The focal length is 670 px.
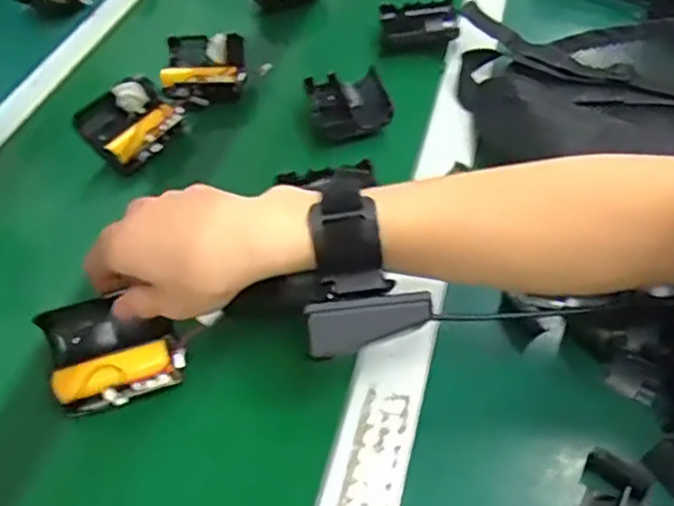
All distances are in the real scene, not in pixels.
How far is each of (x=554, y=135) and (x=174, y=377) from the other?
317 mm

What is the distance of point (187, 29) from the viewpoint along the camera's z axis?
901mm

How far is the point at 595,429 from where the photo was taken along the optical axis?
0.380 metres

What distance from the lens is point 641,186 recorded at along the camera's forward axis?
32.8 centimetres

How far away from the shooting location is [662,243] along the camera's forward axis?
32.3 centimetres

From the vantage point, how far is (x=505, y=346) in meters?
0.418

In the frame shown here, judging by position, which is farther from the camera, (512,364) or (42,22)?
(42,22)

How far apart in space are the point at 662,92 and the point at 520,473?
0.363 metres

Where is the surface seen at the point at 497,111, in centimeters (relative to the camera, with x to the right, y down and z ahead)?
(12.7, -11.3, 52.9)

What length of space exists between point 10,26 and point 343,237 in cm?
70.4

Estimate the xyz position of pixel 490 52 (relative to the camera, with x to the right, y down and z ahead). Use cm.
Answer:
(13.8, -18.0, 59.8)

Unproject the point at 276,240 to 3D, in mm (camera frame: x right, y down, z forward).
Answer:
(-31, -6, 341)

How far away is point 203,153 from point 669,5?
1.517ft

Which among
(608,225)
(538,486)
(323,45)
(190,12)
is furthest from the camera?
(190,12)

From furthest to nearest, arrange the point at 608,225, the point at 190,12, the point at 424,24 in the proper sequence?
the point at 190,12
the point at 424,24
the point at 608,225

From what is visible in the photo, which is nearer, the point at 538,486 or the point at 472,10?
the point at 538,486

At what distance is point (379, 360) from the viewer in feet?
1.366

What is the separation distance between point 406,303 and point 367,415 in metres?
0.082

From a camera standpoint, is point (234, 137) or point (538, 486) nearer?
point (538, 486)

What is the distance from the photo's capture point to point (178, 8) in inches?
35.64

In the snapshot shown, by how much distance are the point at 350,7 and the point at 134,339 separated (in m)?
0.972

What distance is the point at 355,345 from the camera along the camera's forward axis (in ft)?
1.166

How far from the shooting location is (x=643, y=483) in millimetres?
347
